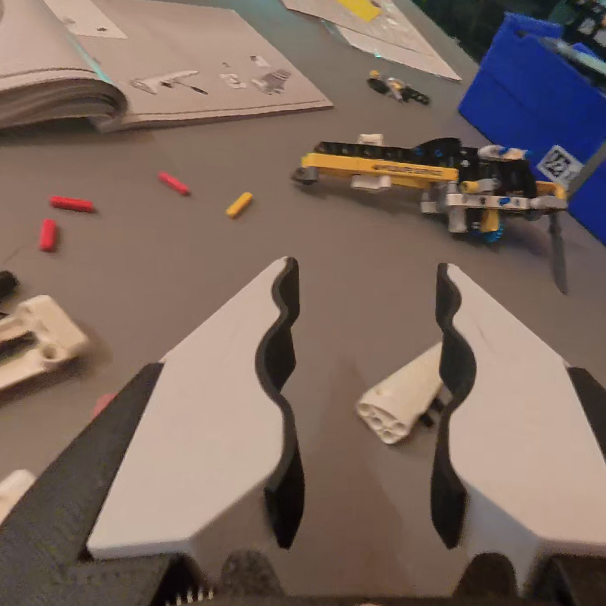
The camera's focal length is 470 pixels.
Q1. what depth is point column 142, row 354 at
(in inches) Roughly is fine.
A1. roughly 8 in

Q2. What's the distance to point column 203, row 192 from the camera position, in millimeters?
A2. roughly 266 mm

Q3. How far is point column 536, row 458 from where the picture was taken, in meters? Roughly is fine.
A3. roughly 0.07 m

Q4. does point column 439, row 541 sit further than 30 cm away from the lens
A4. no

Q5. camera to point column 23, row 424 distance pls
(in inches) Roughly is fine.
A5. roughly 6 in

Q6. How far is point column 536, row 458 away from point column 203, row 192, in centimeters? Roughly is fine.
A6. roughly 23 cm

